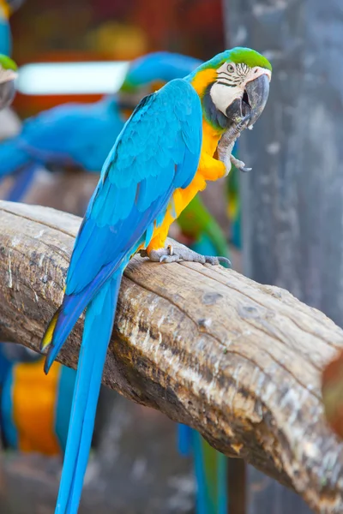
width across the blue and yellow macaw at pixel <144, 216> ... 17 centimeters.
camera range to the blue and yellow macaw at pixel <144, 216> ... 124 centimeters.
